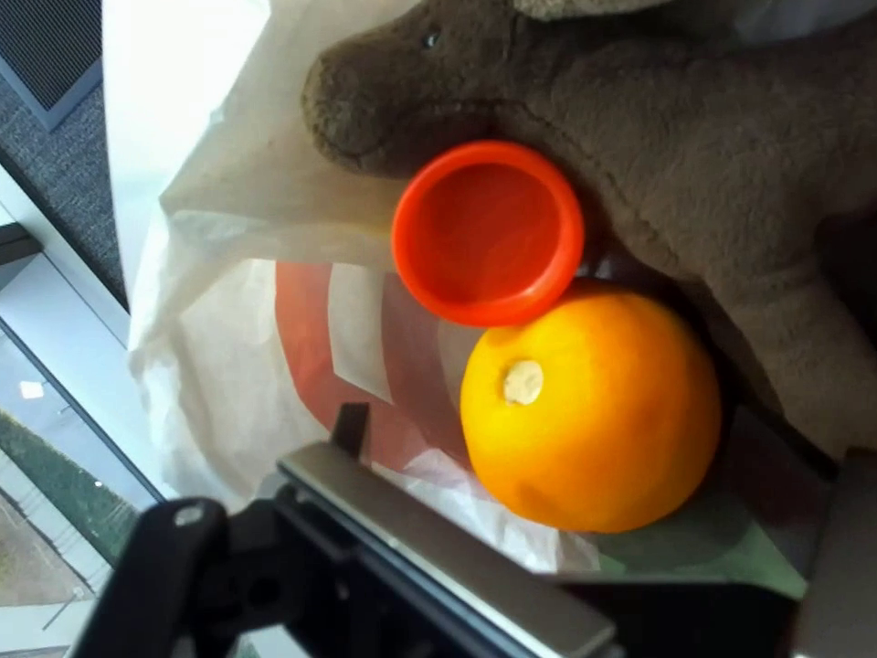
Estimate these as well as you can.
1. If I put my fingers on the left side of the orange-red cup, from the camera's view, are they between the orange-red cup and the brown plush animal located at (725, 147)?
no
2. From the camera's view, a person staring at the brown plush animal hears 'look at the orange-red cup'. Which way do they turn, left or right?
left
